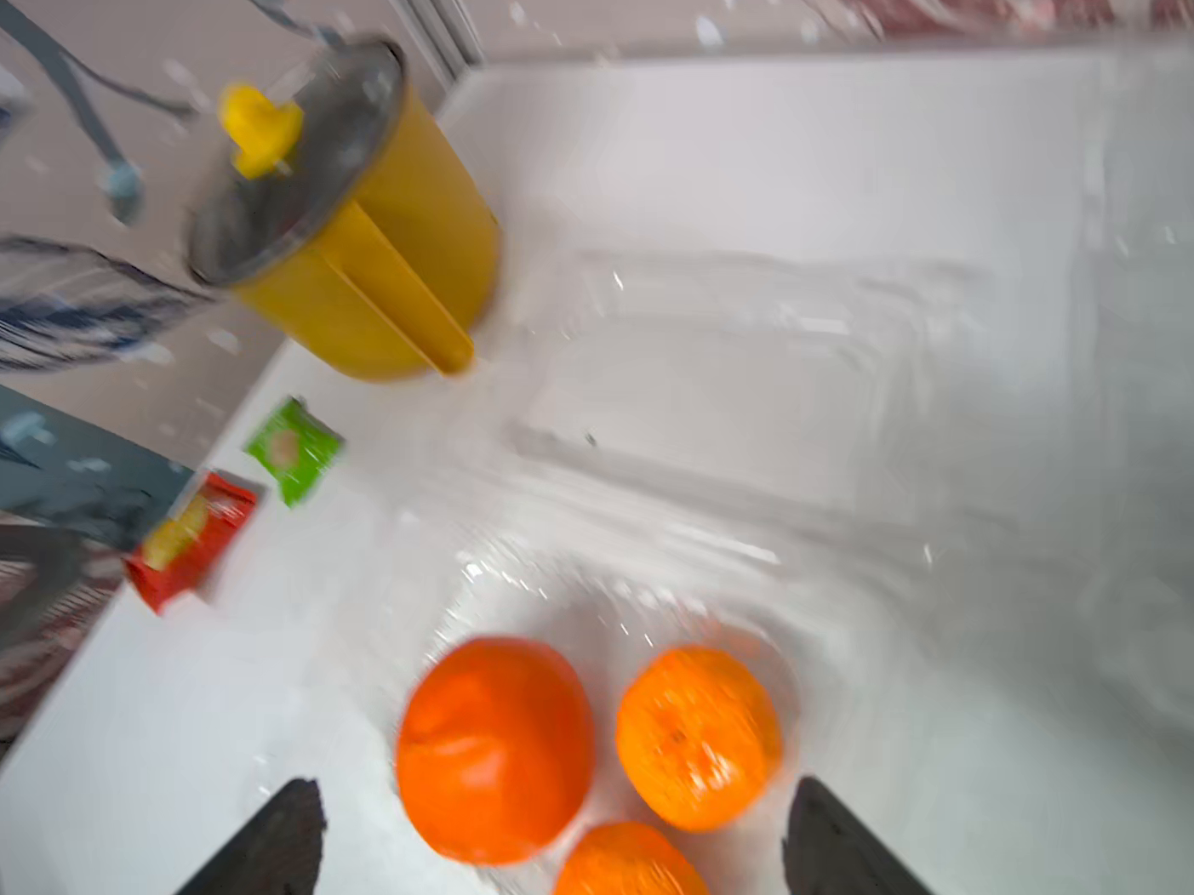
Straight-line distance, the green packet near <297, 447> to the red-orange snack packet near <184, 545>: 101 millimeters.
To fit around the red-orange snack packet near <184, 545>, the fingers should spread 45 millimeters.
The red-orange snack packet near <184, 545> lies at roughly 403 millimeters from the camera.
